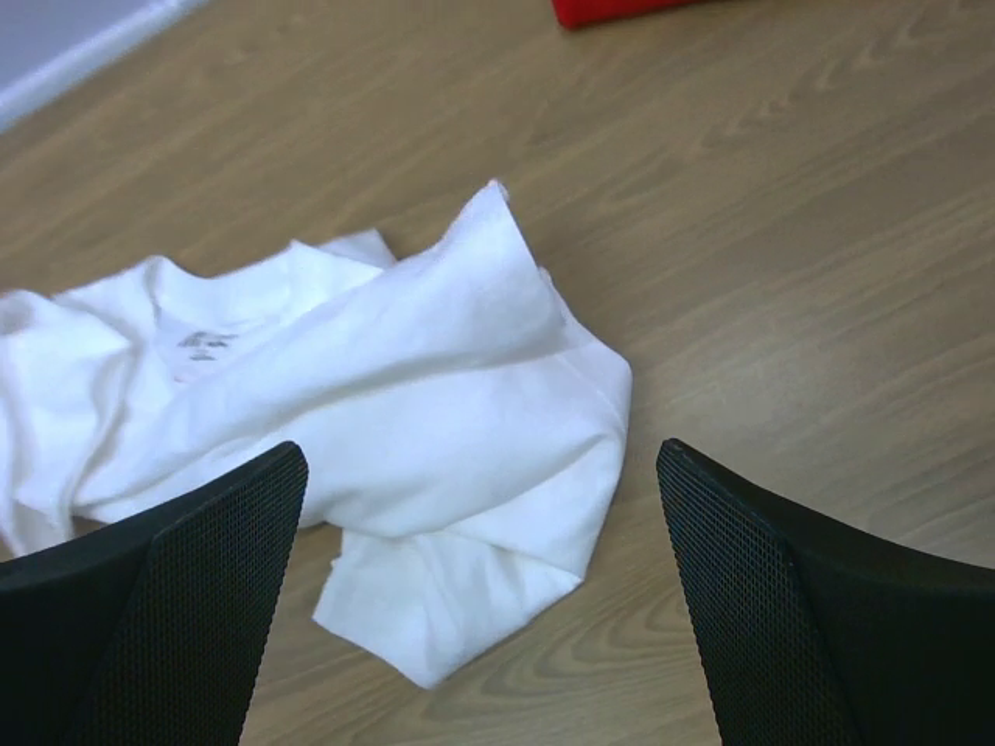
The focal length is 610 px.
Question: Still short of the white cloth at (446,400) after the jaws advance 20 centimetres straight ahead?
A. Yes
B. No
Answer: B.

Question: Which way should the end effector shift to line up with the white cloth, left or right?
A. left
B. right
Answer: A.

